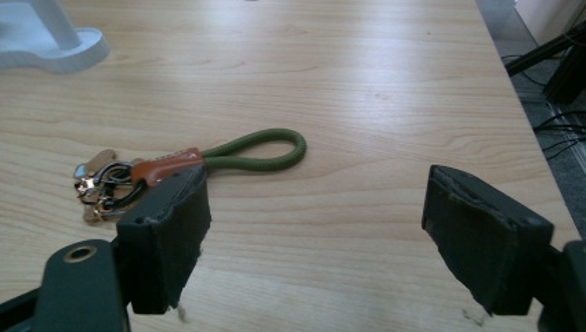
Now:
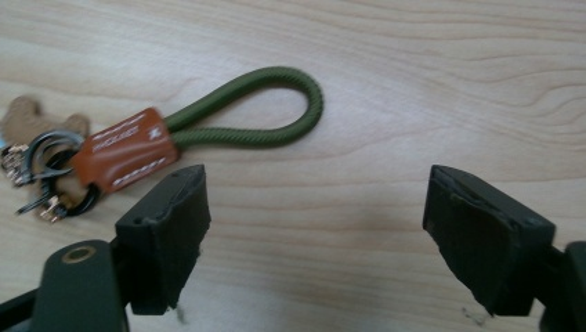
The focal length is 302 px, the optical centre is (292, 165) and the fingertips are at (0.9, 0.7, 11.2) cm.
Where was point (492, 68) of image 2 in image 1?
[415, 129]
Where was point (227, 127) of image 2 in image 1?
[241, 157]
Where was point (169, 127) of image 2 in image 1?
[202, 155]
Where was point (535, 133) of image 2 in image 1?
[455, 159]
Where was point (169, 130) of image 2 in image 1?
[202, 156]
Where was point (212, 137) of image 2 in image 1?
[230, 162]
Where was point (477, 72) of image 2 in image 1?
[406, 131]
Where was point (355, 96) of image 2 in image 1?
[328, 145]
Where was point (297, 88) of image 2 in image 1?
[288, 139]
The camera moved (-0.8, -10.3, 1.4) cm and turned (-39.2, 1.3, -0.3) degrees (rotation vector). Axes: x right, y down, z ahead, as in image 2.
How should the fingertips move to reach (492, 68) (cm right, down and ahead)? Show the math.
In image 1: (415, 129)
Lens distortion: small
Corrected for the turn = (415, 129) rotated by (39.2, -1.3, 0.3) degrees = (458, -144)
Disparity in y = -144 − 68 = -212 px
Pixels from centre = -144 − 165 = -309 px
Depth = (focal length × move down − pixels from centre × move ahead) ÷ disparity = (302 × (-10.3) − (-309) × 1.4) ÷ (-212) = (-3110.6 − (-432.6)) ÷ (-212) = -2678 ÷ (-212) = 12.6 cm
Right of the camera ≈ 8.5 cm
Down from the camera ≈ -4.1 cm
From the fingertips = (right, down, depth) − fingertips = (8.5, -4.1, 12.6) − (0.9, 0.7, 11.2) = (7.6, -4.8, 1.4) cm
Is that point where the fingertips would close? no
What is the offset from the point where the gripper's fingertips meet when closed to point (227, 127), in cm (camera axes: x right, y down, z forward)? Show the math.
In image 1: (241, 157)
Lens distortion: small
Corrected for the turn = (241, 157) rotated by (39.2, -1.3, 0.3) degrees = (217, -96)
Disparity in y = -96 − 127 = -223 px
Pixels from centre = -96 − 165 = -261 px
Depth = (focal length × move down − pixels from centre × move ahead) ÷ disparity = (302 × (-10.3) − (-261) × 1.4) ÷ (-223) = (-3110.6 − (-365.4)) ÷ (-223) = -2745.2 ÷ (-223) = 12.3 cm
Right of the camera = (x − centre x) × depth ÷ focal length = (227 − 292) × 12.3 ÷ 302 = -2.6 cm
Down from the camera = (y − centre y) × depth ÷ focal length = (127 − 165) × 12.3 ÷ 302 = -1.5 cm
From the fingertips = (right, down, depth) − fingertips = (-2.6, -1.5, 12.3) − (0.9, 0.7, 11.2) = (-3.5, -2.2, 1.1) cm
Is that point where the fingertips would close? no
